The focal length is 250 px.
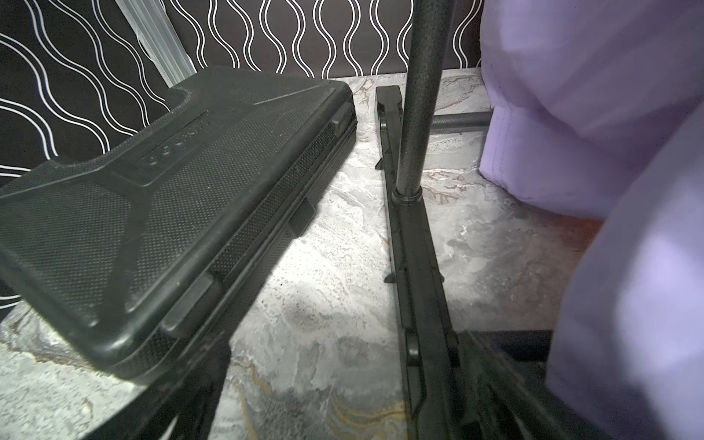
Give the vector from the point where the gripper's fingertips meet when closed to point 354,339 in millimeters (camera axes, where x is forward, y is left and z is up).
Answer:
(50, -4, -21)

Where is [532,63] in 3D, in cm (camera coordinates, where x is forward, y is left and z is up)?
(19.5, -14.7, 10.9)

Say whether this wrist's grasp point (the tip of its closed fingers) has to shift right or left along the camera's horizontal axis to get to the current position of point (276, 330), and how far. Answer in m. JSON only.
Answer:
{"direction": "left", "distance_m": 0.044}

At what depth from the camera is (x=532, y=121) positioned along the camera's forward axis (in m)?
0.200

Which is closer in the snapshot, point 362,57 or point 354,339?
point 354,339

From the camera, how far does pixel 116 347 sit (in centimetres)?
9.9

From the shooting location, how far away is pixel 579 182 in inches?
6.10

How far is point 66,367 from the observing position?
0.500 ft

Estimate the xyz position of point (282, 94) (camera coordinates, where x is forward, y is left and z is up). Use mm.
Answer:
(212, 56, 93)

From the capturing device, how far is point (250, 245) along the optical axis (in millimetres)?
143

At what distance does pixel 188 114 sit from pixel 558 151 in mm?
286

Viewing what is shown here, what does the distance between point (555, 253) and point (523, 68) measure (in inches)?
5.63

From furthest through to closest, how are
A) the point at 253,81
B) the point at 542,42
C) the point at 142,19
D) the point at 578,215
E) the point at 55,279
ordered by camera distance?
the point at 142,19 → the point at 253,81 → the point at 542,42 → the point at 578,215 → the point at 55,279

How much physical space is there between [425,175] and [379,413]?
0.549 feet

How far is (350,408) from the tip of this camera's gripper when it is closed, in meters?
0.054

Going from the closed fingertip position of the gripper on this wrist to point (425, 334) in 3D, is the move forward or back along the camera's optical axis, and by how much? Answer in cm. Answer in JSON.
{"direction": "forward", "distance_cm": 2.2}

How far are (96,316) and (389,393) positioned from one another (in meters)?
0.138

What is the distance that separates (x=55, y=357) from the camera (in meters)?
0.157

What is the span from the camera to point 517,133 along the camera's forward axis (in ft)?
0.665

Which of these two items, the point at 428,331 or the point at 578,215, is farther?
the point at 578,215

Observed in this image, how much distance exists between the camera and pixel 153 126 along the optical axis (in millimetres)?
197

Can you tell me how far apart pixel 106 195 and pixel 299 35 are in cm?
33.4

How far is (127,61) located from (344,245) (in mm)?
398

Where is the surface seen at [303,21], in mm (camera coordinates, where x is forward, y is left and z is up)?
(358, 64, 257)

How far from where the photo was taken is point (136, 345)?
102mm

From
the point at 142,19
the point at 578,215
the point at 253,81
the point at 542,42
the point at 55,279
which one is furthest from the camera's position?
the point at 142,19

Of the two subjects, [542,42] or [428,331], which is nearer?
[428,331]
